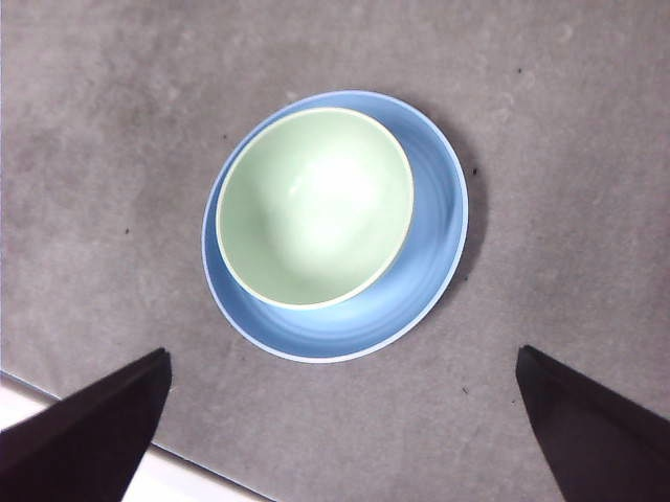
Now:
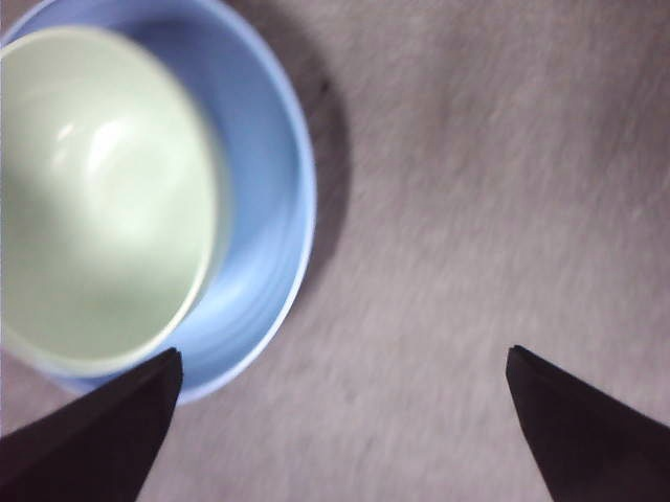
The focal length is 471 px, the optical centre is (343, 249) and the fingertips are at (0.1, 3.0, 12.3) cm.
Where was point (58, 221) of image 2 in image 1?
[274, 230]
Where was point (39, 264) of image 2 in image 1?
[256, 251]
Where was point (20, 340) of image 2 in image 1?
[237, 276]
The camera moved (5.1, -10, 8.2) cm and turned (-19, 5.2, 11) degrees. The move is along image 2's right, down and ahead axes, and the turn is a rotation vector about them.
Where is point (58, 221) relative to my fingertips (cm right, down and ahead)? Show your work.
Match in image 1: (274, 230)
Lens distortion: small
With the camera's turn undone = (274, 230) rotated by (19, -5.2, -11) degrees = (205, 84)
Shift in x = 205 - 58 = 147 px
Pixels from centre = 205 - 343 = -138 px
Depth = (focal length · move right - pixels from centre · move ahead) / shift = (471 · 5.1 - (-138) · 8.2) / 147 = (2402.1 - (-1131.6)) / 147 = 3533.7 / 147 = 24.0 cm
Right of the camera = (x - centre x) · depth / focal length = (58 - 343) · 24.0 / 471 = -14.5 cm
Down from the camera = (y - centre y) · depth / focal length = (221 - 249) · 24.0 / 471 = -1.4 cm
Offset = (right, down, depth) - fingertips = (-14.5, -1.4, 24.0) - (0.1, 3.0, 12.3) = (-14.6, -4.4, 11.7) cm
Between the fingers? no
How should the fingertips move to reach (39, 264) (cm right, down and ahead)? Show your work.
Match in image 1: (256, 251)
Lens distortion: small
With the camera's turn undone = (256, 251) rotated by (19, -5.2, -11) degrees = (192, 111)
Shift in x = 192 - 39 = 153 px
Pixels from centre = 192 - 343 = -151 px
Depth = (focal length · move right - pixels from centre · move ahead) / shift = (471 · 5.1 - (-151) · 8.2) / 153 = (2402.1 - (-1238.2)) / 153 = 3640.3 / 153 = 23.8 cm
Right of the camera = (x - centre x) · depth / focal length = (39 - 343) · 23.8 / 471 = -15.4 cm
Down from the camera = (y - centre y) · depth / focal length = (264 - 249) · 23.8 / 471 = 0.8 cm
Offset = (right, down, depth) - fingertips = (-15.4, 0.8, 23.8) - (0.1, 3.0, 12.3) = (-15.5, -2.2, 11.5) cm
Between the fingers? no
